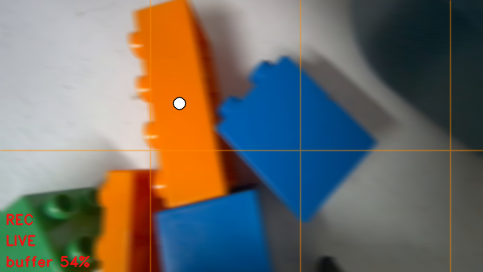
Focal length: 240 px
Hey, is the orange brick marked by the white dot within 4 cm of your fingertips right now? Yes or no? No.
